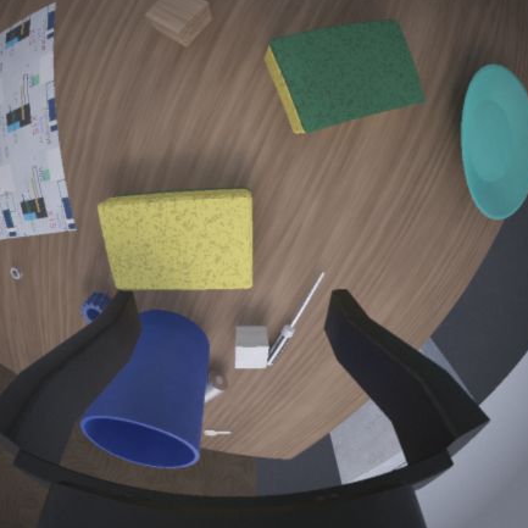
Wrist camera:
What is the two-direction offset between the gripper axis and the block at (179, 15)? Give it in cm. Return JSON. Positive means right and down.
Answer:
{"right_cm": -3.2, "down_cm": -15.7}
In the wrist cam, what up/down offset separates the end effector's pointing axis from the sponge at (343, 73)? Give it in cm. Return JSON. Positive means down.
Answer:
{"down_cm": -11.8}
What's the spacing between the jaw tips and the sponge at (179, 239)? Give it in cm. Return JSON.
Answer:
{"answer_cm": 7.9}
